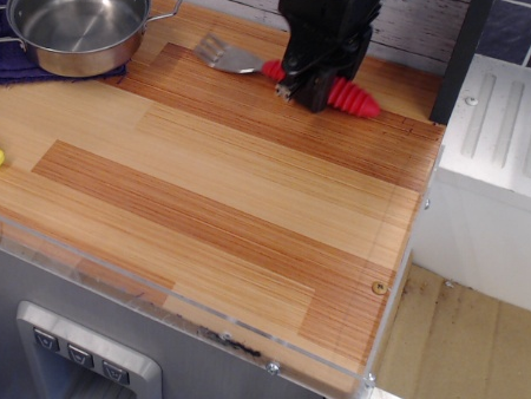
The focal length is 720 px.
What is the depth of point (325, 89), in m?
0.45
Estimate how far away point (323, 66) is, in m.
0.43
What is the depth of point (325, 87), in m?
0.44
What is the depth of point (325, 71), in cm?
43.3
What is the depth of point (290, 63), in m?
0.42
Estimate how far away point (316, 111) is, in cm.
46.8
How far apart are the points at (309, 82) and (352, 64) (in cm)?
4.8
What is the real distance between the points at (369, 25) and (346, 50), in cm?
2.3
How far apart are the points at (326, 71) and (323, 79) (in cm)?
0.5
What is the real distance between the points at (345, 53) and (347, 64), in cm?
0.8
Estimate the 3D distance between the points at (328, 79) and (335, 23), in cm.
3.9
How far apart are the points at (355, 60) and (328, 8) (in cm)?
6.8
